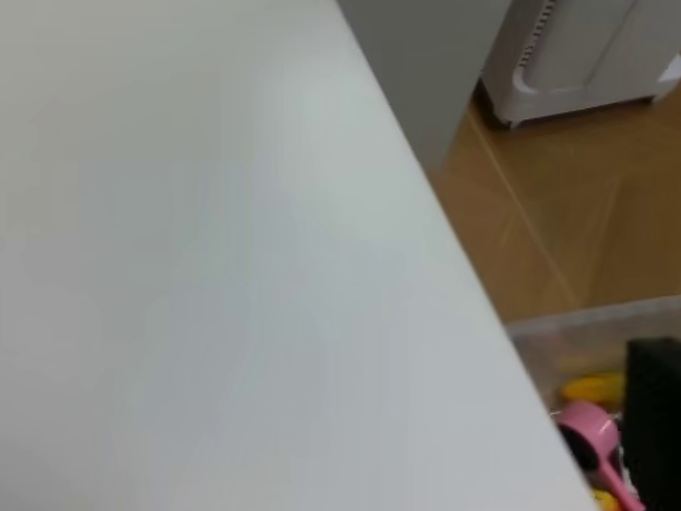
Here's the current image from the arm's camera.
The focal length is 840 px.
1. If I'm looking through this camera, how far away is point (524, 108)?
Estimated at 1.364 m.
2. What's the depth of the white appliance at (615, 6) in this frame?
About 1.168 m from the camera.
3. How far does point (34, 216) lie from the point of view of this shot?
The camera is 0.425 m from point (34, 216).
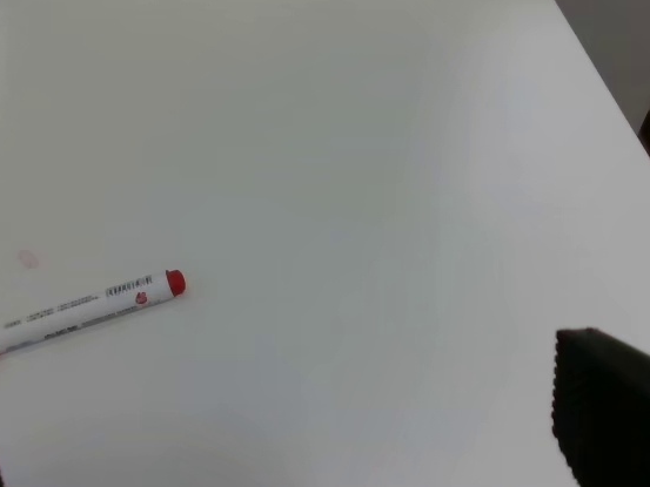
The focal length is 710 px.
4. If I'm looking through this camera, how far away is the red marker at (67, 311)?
Estimated at 0.394 m.
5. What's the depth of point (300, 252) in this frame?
About 0.426 m from the camera.
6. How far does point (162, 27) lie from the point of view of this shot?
The camera is 0.572 m from point (162, 27).
